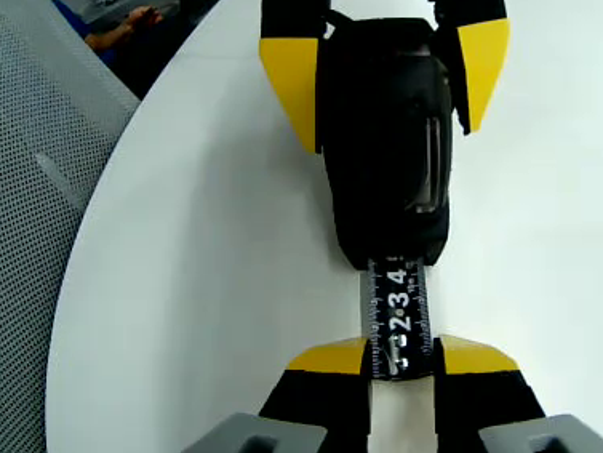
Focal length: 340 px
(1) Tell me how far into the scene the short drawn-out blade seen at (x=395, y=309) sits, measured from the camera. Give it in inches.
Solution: 5.0 in
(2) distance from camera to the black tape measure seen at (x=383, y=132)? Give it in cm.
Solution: 10.5 cm
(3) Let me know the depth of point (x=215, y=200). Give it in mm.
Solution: 194 mm
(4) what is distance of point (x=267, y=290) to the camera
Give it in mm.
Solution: 158 mm
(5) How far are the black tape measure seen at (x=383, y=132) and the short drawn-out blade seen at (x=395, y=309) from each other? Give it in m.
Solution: 0.068 m
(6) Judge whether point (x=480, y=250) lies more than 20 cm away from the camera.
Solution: No
